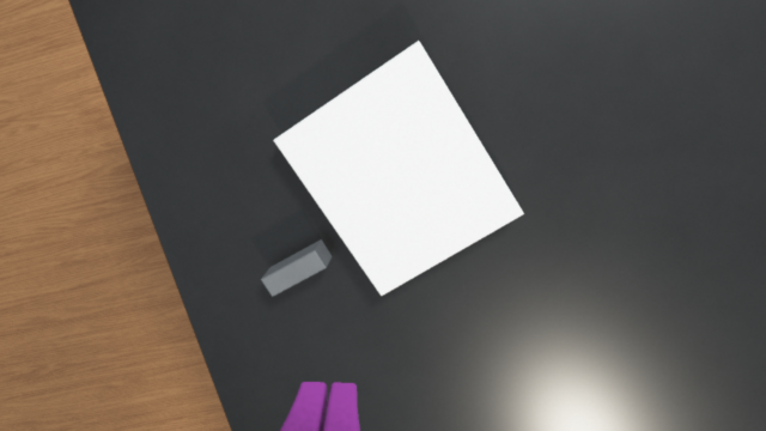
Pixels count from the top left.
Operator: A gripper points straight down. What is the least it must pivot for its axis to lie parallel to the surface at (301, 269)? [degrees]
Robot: 90°
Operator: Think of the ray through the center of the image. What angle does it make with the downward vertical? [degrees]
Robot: 16°
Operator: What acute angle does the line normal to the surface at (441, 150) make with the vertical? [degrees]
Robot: 0°
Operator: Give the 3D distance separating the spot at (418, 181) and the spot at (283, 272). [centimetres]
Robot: 12.9 centimetres
